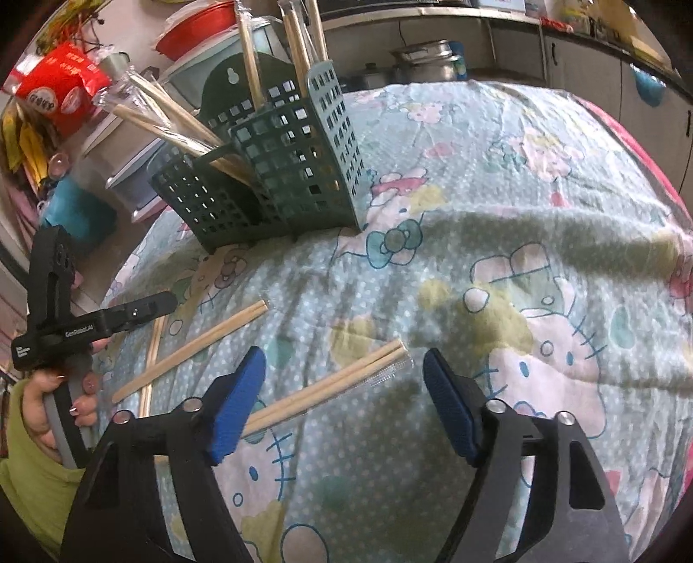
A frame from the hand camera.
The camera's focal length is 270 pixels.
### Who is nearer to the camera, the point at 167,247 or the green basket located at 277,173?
green basket located at 277,173

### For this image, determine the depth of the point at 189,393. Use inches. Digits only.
6.1

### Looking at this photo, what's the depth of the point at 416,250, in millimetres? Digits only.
166

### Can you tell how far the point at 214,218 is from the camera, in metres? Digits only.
0.217

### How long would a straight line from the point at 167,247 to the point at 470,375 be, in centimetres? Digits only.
37.4

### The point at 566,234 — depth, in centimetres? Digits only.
12.3

